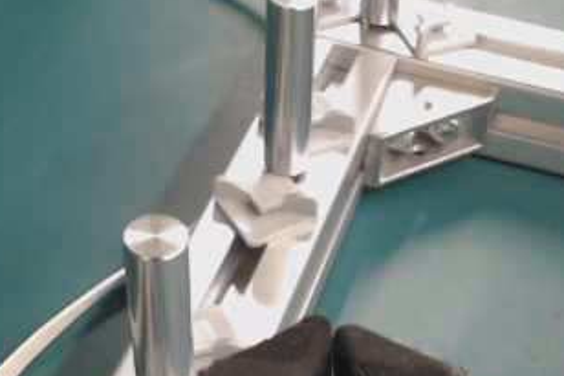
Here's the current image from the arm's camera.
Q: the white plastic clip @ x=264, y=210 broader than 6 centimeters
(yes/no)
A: no
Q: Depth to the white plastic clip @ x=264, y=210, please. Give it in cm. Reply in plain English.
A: Around 28.7 centimeters.
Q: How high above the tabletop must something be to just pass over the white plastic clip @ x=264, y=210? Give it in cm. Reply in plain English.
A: It reaches 3.7 centimeters.
